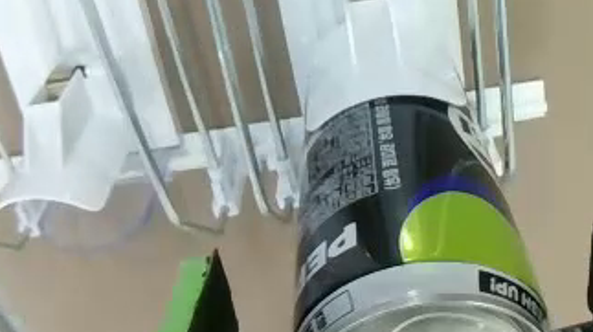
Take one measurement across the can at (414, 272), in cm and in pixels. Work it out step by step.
True span ~ 4.5 cm
Edges: (297, 293), (525, 253)
Span in pixels = sqrt((525 - 297)**2 + (293 - 253)**2) = 231 px
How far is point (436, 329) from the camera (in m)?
0.111
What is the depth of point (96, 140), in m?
0.226
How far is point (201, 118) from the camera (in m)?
0.255
